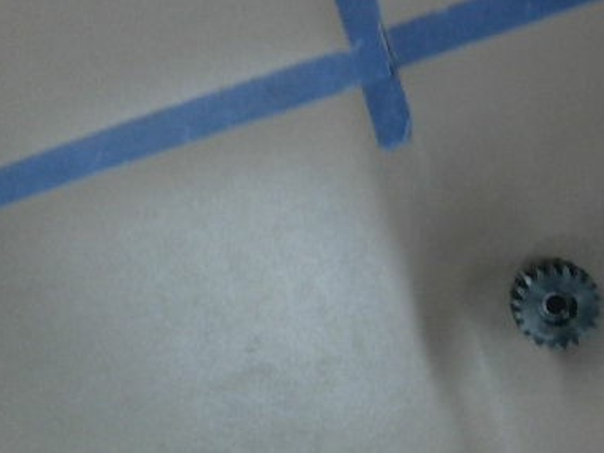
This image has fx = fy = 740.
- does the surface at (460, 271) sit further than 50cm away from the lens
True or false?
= false
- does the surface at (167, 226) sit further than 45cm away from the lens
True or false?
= false
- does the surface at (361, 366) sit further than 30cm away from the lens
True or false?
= false
